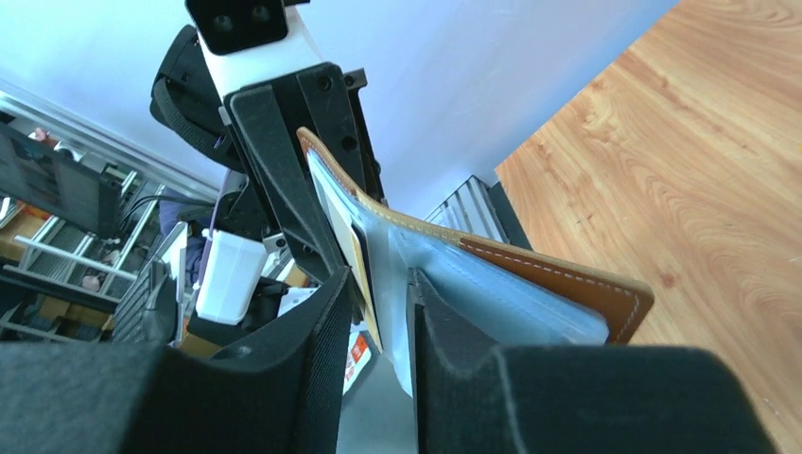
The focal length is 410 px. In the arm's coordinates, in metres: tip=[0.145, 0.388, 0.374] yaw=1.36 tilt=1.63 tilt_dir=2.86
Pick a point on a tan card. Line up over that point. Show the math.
Tan card: at (361, 284)
Going straight down, the gripper lands: below the picture
Gap right in the picture ≈ -0.016 m
Gap up in the picture ≈ 0.008 m
Picture right, in the arm's axes = (cos(yaw), sin(yaw)) = (cos(1.36), sin(1.36)) = (0.209, 0.978)
Picture up, in the arm's axes = (-sin(yaw), cos(yaw)) = (-0.978, 0.209)
Move = gap right · picture right + gap up · picture up = -0.016 · (0.209, 0.978) + 0.008 · (-0.978, 0.209) = (-0.011, -0.014) m
Goal = tip + move = (0.145, 0.388) + (-0.011, -0.014) = (0.134, 0.374) m
Distance to move = √((-0.011)² + (-0.014)²) = 0.018 m
Already lined up (within 0.02 m)? 0.018 < 0.02, so yes
